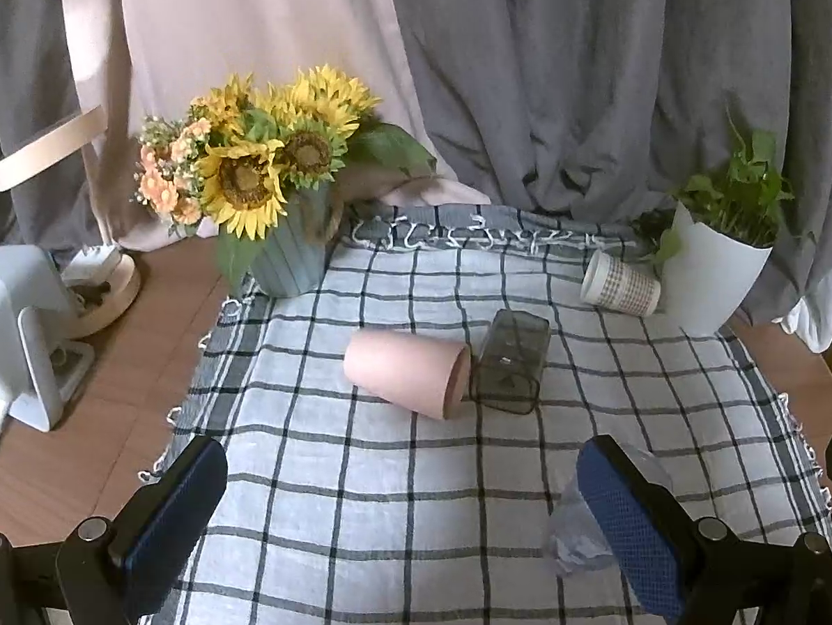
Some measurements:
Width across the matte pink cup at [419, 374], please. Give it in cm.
around 6.4 cm

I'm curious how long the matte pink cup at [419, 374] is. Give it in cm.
around 11.6 cm

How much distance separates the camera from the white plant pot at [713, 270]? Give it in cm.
around 39.5 cm

